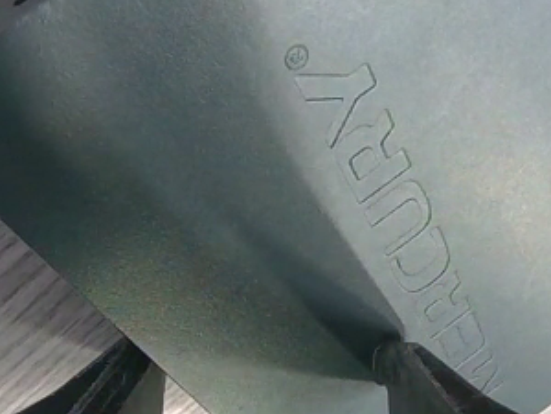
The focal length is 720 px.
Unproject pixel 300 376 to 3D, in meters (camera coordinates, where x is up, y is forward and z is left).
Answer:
(-0.033, 0.137, -0.005)

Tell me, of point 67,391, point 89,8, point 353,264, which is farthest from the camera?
point 353,264

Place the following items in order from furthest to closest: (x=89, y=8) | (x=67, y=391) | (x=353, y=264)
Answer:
1. (x=353, y=264)
2. (x=67, y=391)
3. (x=89, y=8)

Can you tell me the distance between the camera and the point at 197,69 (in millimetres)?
97

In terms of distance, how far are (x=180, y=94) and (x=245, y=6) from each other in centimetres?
1.4

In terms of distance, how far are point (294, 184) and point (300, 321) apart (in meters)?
0.029

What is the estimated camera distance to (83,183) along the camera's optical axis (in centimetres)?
9.8

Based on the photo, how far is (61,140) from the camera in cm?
9.4

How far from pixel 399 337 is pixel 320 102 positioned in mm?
59

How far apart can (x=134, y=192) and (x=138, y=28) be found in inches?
0.90

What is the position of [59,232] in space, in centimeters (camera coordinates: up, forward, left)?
(-0.4, 10.0, 3.0)

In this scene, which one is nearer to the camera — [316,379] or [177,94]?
[177,94]

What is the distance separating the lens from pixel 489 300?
151 millimetres

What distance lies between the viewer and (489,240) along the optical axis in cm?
14.0

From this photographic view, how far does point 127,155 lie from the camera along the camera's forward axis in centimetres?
9.9

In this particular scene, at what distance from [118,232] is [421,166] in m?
0.052

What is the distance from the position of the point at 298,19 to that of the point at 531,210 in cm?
6.8

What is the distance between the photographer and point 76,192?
98mm

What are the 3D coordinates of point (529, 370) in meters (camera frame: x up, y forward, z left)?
(-0.040, 0.172, -0.062)

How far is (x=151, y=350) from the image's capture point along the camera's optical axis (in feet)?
0.388

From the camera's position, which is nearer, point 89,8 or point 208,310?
point 89,8

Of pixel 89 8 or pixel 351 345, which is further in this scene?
pixel 351 345

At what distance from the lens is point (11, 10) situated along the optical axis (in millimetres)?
88
